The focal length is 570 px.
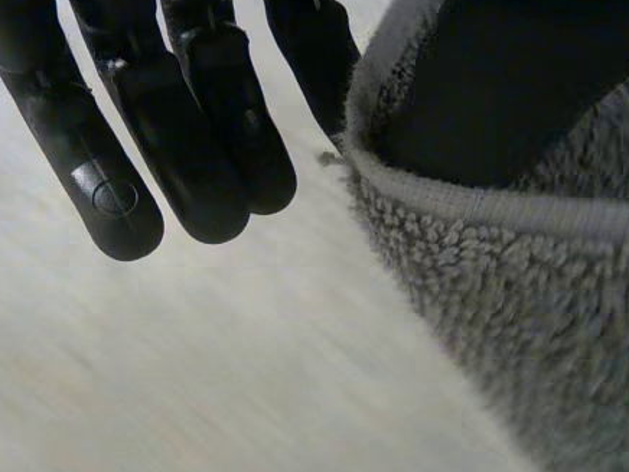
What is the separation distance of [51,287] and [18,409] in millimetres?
130

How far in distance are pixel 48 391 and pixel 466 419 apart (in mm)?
404

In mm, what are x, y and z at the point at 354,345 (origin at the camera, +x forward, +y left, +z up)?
(504, -34, -98)

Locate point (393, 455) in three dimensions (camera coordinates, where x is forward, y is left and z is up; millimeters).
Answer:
(462, -64, -179)

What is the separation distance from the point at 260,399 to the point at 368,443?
10.3 centimetres

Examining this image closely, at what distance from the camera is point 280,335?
0.52 m

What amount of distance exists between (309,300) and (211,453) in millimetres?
163

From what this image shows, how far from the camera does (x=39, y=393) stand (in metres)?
0.56

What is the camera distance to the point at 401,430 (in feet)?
1.53

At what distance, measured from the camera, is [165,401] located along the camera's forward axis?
52.3 centimetres

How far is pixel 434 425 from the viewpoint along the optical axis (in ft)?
1.52

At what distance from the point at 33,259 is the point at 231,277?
0.25m

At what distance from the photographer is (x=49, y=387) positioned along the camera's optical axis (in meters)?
0.56

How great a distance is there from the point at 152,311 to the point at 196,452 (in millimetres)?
147

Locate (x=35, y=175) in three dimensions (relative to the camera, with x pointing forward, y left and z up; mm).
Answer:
(673, 342, 74)

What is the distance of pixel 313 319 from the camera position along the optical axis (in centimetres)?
52.2

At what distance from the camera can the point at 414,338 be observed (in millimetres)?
496

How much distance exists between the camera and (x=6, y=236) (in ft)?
2.12
